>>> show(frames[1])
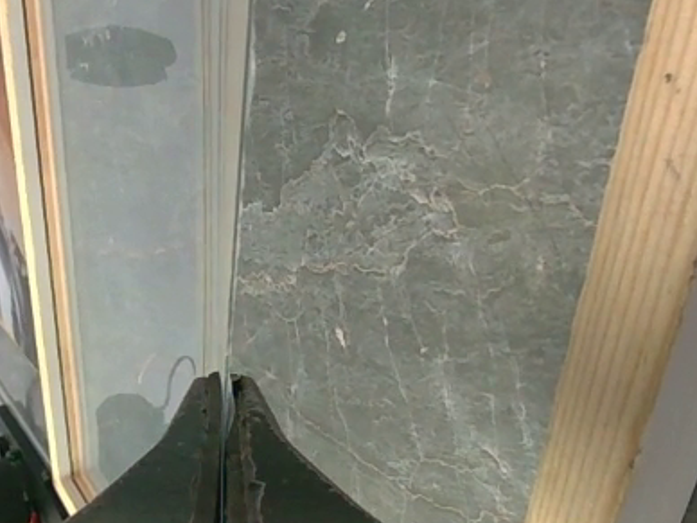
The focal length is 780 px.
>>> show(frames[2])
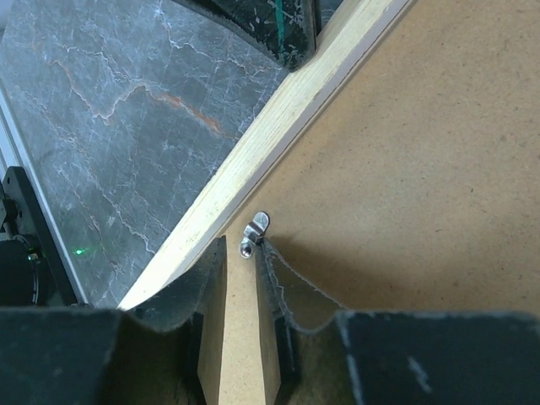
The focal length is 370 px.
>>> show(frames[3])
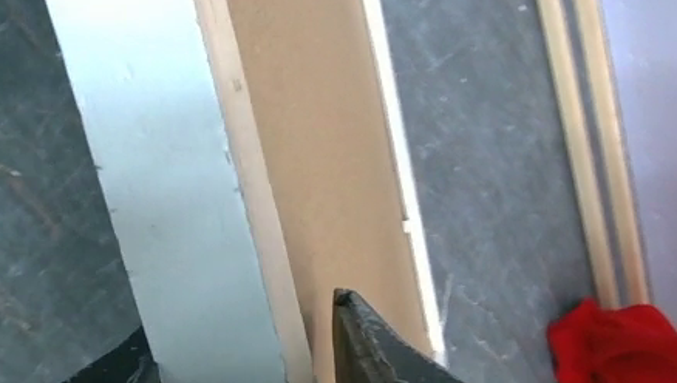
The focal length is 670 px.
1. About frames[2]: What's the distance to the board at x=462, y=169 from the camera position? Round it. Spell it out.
eleven centimetres
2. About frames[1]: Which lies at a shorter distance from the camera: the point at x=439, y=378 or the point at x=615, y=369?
the point at x=615, y=369
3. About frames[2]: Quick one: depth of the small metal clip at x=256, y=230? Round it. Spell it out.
fifteen centimetres
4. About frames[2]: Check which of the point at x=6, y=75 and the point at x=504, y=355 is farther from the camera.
the point at x=6, y=75
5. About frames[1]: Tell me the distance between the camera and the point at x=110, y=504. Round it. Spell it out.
eight centimetres
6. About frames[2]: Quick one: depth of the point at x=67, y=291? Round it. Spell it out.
twenty-six centimetres
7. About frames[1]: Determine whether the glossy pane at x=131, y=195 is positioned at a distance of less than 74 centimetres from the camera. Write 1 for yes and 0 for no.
1
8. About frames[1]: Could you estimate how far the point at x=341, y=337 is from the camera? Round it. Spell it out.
twenty-one centimetres
